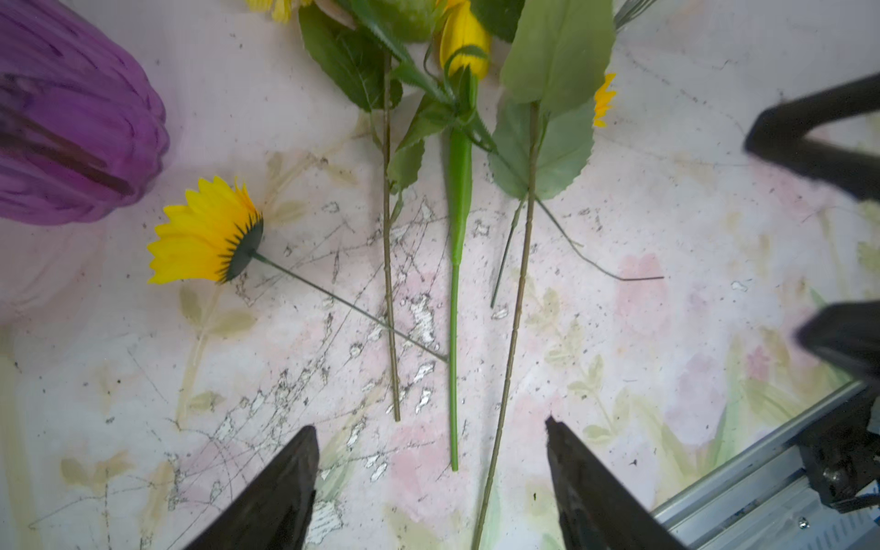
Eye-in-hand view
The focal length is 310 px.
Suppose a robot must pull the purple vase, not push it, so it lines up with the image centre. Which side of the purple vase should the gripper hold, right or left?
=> right
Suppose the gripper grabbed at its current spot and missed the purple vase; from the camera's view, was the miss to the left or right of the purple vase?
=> right
